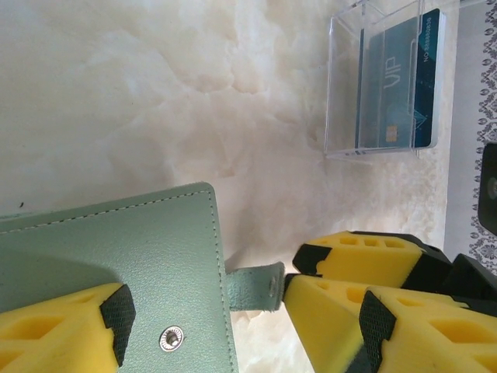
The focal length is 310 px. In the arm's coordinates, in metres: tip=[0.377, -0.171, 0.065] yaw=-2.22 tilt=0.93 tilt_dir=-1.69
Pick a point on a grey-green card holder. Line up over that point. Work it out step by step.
Grey-green card holder: at (117, 257)
Going straight down, the gripper lands at: (189, 280)
Error right in the image: about -0.027 m
Error up in the image: about 0.014 m
Image right, in the arm's axes = (cos(yaw), sin(yaw)) = (cos(-2.22), sin(-2.22)) = (-0.605, -0.797)
Image up, in the arm's axes = (-sin(yaw), cos(yaw)) = (0.797, -0.605)
Move = error right * image right + error up * image up = -0.027 * (-0.605, -0.797) + 0.014 * (0.797, -0.605) = (0.027, 0.013) m
Target = tip + move = (0.377, -0.171) + (0.027, 0.013) = (0.404, -0.158) m
Distance to move = sqrt(0.027^2 + 0.013^2) = 0.030 m
Lined up before moving (within 0.02 m)? 0.030 >= 0.02, so no
